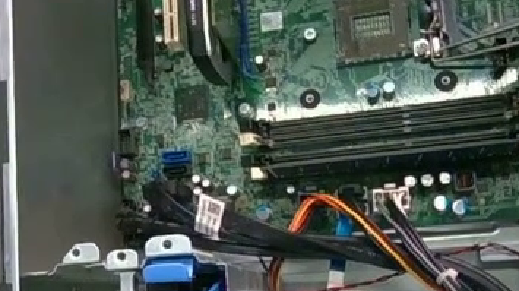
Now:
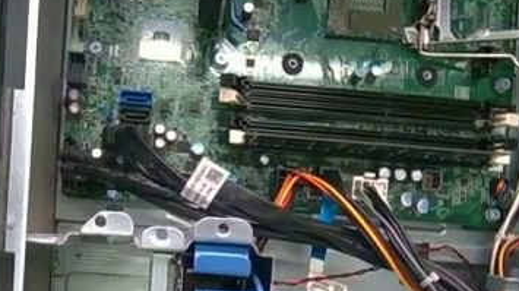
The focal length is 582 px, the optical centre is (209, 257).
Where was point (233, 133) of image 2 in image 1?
[254, 170]
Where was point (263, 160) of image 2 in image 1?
[290, 189]
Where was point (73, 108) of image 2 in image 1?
[125, 175]
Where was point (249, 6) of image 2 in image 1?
[259, 58]
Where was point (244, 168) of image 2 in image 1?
[279, 201]
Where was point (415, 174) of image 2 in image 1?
[444, 177]
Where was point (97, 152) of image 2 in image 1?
[147, 207]
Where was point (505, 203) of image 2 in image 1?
out of view
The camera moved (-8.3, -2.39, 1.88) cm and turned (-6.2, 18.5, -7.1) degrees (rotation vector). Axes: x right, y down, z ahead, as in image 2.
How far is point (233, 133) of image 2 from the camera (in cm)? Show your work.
Match in image 1: (254, 170)
Lens distortion: small
With the camera's turn undone = (254, 170) rotated by (6.2, -18.5, 7.1) degrees = (77, 95)
Shift in x = 77 - 233 = -156 px
Pixels from centre = 77 - 209 = -132 px
Depth = (focal length * move right - pixels from centre * move ahead) / shift = (582 * (-8.3) - (-132) * 1.88) / (-156) = (-4830.6 - (-248.16)) / (-156) = -4582.44 / (-156) = 29.4 cm
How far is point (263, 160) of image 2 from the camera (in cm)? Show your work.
Match in image 1: (290, 189)
Lens distortion: small
With the camera's turn undone = (290, 189) rotated by (6.2, -18.5, 7.1) degrees = (112, 122)
Shift in x = 112 - 263 = -151 px
Pixels from centre = 112 - 209 = -97 px
Depth = (focal length * move right - pixels from centre * move ahead) / shift = (582 * (-8.3) - (-97) * 1.88) / (-151) = (-4830.6 - (-182.36)) / (-151) = -4648.24 / (-151) = 30.8 cm
